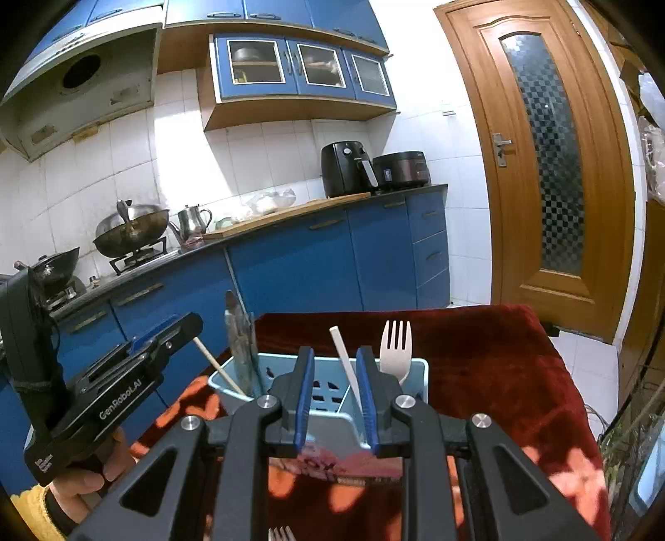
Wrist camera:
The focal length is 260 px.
Comparing the spot at pixel [383, 420] with the spot at pixel [342, 422], the object at greater depth is the spot at pixel [342, 422].
The distance between the lens and the spot at pixel [350, 261] is 0.98 m.
The spot at pixel [335, 275] is at a depth of 0.94 m.
The spot at pixel [479, 138] has a depth from the camera of 1.00 m.
The segment joining the spot at pixel [531, 189] and the spot at pixel [335, 275] has a length of 1.08 m.
The distance from the camera to the spot at pixel [531, 189] is 0.91 m.
